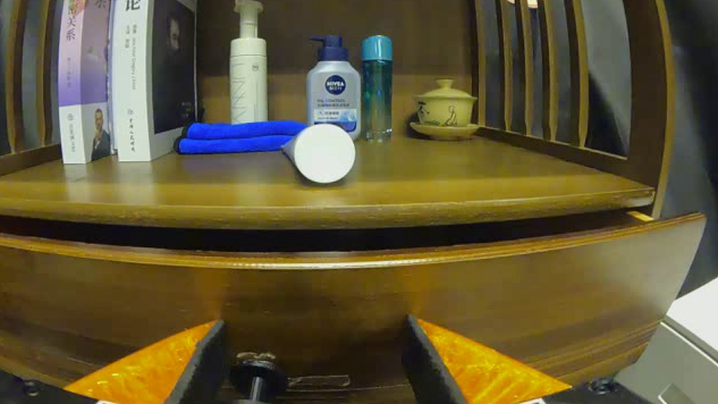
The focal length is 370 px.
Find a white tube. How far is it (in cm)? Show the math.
Location: (319, 149)
Edges: (300, 172), (347, 133)
Size in the image = sqrt((347 - 300)^2 + (172 - 133)^2) = 61 px
Physical size: about 4.0 cm
Depth = focal length * physical size / size in the image = 370 * 4.0 / 61 = 24.3 cm
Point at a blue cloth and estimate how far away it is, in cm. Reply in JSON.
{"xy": [253, 128], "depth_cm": 36.5}
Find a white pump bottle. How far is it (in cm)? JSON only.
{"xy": [248, 47], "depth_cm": 39.9}
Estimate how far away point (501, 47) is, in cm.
40.6
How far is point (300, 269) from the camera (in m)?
0.134
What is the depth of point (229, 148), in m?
0.354
